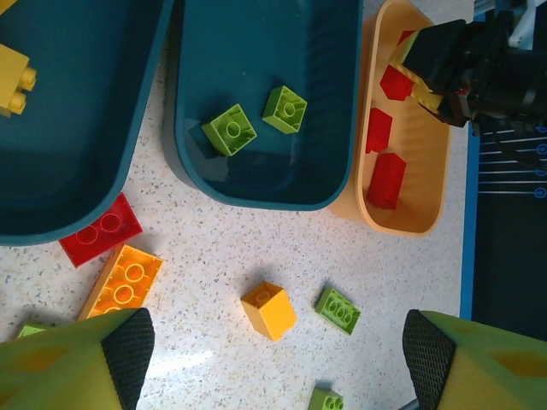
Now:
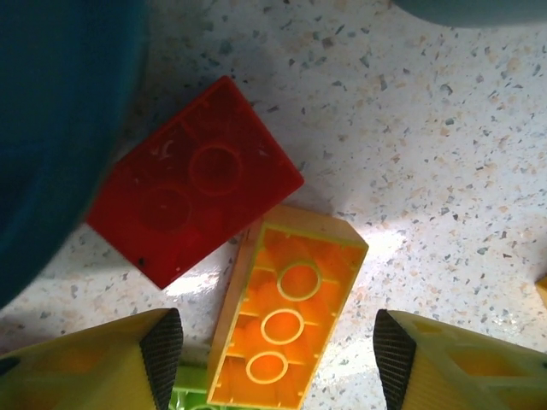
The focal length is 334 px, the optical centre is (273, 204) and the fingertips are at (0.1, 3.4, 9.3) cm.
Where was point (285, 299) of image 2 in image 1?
[127, 280]
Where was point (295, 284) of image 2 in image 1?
[132, 274]
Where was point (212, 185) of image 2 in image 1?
[107, 228]
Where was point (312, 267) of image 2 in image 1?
[140, 267]
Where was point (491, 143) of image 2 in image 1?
[217, 233]
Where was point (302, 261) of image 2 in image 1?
[137, 263]
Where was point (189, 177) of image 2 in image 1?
[99, 223]
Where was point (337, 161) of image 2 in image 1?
[155, 231]
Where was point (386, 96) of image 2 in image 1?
[177, 209]
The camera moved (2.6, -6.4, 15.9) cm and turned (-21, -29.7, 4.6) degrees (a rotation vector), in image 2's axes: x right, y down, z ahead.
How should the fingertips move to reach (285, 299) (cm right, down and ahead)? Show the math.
In image 1: (127, 280)
Lens distortion: small
With the camera's turn undone = (127, 280) rotated by (21, 29.7, -4.6) degrees = (312, 156)
Shift in y = 156 - 299 = -143 px
Pixels from centre = 156 - 204 = -48 px
Depth = (focal length × move down - pixels from centre × move ahead) / shift = (334 × (-6.4) - (-48) × 15.9) / (-143) = (-2137.6 - (-763.2)) / (-143) = -1374.4 / (-143) = 9.6 cm
Right of the camera = (x - centre x) × depth / focal length = (285 - 273) × 9.6 / 334 = 0.3 cm
Down from the camera = (y - centre y) × depth / focal length = (299 - 204) × 9.6 / 334 = 2.7 cm
From the fingertips = (right, down, depth) - fingertips = (0.3, 2.7, 9.6) - (0.1, 3.4, 9.3) = (0.2, -0.7, 0.3) cm
Between the fingers? maybe
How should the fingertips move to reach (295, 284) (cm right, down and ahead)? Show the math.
In image 1: (132, 274)
Lens distortion: small
With the camera's turn undone = (132, 274) rotated by (21, 29.7, -4.6) degrees = (316, 150)
Shift in y = 150 - 284 = -134 px
Pixels from centre = 150 - 204 = -54 px
Depth = (focal length × move down - pixels from centre × move ahead) / shift = (334 × (-6.4) - (-54) × 15.9) / (-134) = (-2137.6 - (-858.6)) / (-134) = -1279 / (-134) = 9.5 cm
Right of the camera = (x - centre x) × depth / focal length = (295 - 273) × 9.5 / 334 = 0.6 cm
Down from the camera = (y - centre y) × depth / focal length = (284 - 204) × 9.5 / 334 = 2.3 cm
From the fingertips = (right, down, depth) - fingertips = (0.6, 2.3, 9.5) - (0.1, 3.4, 9.3) = (0.5, -1.1, 0.2) cm
Between the fingers? maybe
